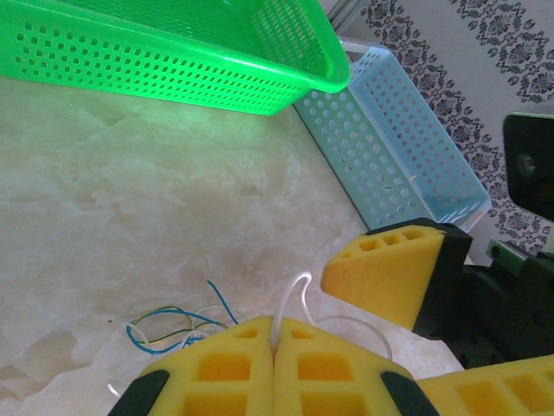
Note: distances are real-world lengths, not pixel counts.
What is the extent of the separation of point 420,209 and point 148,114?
29.6 cm

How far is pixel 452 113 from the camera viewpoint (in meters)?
0.621

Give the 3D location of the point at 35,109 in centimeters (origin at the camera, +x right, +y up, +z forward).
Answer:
(-17.8, 7.6, 25.4)

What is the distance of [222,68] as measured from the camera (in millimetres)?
279

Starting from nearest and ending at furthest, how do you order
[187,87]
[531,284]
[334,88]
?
[531,284] < [187,87] < [334,88]

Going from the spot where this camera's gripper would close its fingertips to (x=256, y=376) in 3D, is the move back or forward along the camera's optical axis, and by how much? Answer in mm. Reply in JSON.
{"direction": "back", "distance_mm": 31}

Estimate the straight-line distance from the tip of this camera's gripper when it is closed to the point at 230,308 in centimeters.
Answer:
18.8

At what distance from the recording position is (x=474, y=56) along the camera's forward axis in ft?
1.907

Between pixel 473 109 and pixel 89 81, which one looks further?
pixel 473 109

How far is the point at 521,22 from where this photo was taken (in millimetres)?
529

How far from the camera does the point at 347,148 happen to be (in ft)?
1.373

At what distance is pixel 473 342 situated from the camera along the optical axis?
163mm

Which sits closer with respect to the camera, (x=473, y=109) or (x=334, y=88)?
(x=334, y=88)

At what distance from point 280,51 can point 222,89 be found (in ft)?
0.509

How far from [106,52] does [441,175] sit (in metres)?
0.491

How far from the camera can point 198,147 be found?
33.0cm

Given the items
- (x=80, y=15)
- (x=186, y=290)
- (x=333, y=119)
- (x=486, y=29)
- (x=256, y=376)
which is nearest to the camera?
(x=256, y=376)

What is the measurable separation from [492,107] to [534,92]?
5.8 centimetres

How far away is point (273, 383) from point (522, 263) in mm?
147

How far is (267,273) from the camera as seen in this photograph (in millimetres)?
310

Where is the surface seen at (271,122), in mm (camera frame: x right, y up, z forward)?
(0, 108, 417)

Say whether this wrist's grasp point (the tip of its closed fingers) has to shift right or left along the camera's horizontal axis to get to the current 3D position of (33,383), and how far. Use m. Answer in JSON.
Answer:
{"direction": "left", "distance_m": 0.131}

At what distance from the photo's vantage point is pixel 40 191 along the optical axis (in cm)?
23.1

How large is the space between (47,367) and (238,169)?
0.739 feet

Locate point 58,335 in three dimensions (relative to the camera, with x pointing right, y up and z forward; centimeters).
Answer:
(-12.7, -7.4, 20.0)

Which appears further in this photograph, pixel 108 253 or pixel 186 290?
pixel 186 290

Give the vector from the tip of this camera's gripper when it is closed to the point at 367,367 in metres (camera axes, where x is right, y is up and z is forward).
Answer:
(0.018, 0.004, -0.028)
